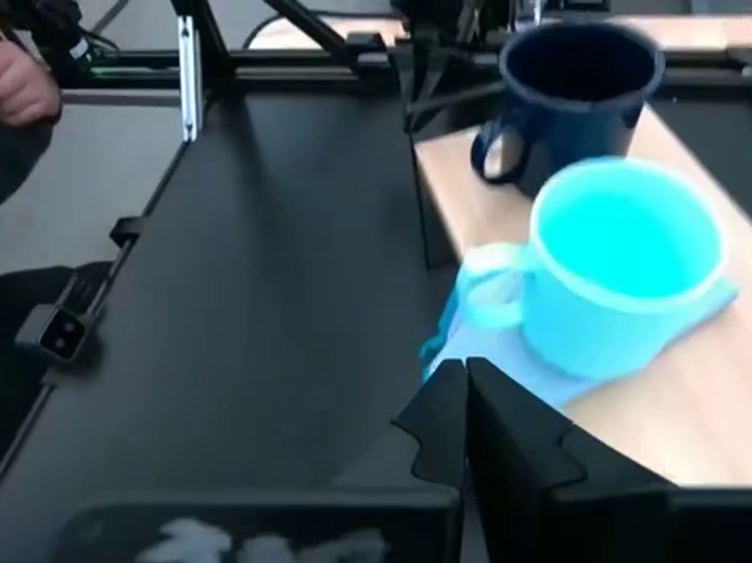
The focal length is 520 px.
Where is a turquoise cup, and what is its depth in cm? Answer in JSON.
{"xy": [618, 266], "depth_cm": 28.7}
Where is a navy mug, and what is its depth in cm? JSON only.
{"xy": [581, 71], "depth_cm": 36.7}
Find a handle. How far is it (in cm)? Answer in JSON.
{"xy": [493, 261], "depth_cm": 24.2}
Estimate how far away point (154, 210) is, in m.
0.624
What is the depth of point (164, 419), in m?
0.470
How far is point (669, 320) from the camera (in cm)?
22.9
